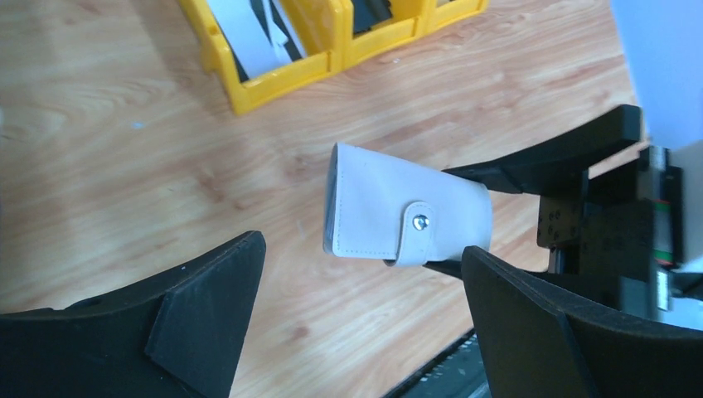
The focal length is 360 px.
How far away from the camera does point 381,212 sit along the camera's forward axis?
0.695ft

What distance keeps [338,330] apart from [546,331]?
324 millimetres

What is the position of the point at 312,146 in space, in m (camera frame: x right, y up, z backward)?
(-0.048, 0.059, -0.379)

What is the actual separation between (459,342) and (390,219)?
1.036 feet

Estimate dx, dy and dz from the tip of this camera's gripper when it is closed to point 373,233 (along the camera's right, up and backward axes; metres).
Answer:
(0.010, 0.001, -0.060)

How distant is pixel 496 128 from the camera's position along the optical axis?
505 millimetres

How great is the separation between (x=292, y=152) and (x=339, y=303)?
168 millimetres

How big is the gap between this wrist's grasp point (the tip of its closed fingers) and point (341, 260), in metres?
0.242

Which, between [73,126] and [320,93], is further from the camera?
[320,93]

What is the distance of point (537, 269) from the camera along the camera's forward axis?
527 mm

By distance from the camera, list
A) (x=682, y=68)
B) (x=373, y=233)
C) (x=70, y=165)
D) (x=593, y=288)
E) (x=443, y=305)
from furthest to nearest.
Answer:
(x=682, y=68)
(x=443, y=305)
(x=70, y=165)
(x=373, y=233)
(x=593, y=288)

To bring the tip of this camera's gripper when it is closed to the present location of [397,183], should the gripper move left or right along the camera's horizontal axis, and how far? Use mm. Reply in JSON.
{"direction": "right", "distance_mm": 25}

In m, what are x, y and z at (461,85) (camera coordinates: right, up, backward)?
(0.139, 0.157, -0.479)

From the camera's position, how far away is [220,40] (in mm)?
268

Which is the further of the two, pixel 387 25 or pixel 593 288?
pixel 387 25

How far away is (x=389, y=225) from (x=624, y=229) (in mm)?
120

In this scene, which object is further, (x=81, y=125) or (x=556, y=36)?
(x=556, y=36)

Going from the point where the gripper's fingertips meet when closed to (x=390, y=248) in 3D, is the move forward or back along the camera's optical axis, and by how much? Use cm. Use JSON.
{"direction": "forward", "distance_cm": 6.2}

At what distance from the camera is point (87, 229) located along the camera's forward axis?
0.943 feet

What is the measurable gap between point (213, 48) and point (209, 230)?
15.6 cm

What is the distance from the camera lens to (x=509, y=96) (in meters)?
0.520

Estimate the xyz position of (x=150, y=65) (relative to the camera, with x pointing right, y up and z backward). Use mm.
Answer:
(-184, 122, -314)

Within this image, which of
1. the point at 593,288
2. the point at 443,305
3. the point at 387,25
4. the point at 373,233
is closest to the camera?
the point at 593,288

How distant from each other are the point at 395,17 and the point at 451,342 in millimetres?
398

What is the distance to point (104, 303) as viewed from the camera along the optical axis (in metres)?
0.079

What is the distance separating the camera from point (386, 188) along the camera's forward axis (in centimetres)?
21.6

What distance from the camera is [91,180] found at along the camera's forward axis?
290 millimetres
